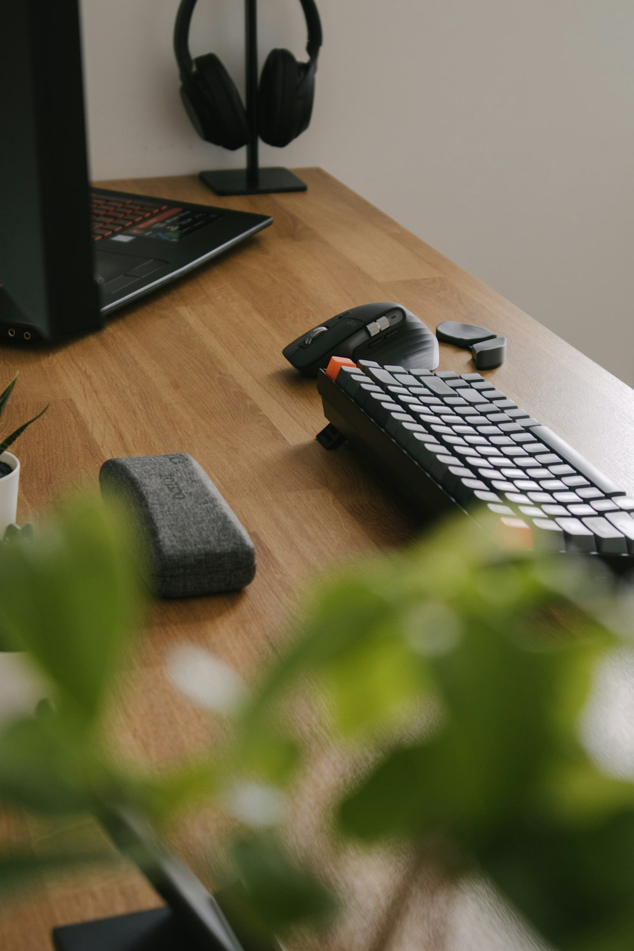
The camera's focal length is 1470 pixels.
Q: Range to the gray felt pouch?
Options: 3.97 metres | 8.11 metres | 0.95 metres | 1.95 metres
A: 0.95 metres
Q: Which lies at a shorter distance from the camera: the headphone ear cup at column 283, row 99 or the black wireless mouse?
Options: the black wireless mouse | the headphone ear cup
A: the black wireless mouse
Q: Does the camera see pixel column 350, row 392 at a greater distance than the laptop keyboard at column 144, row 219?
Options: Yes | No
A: No
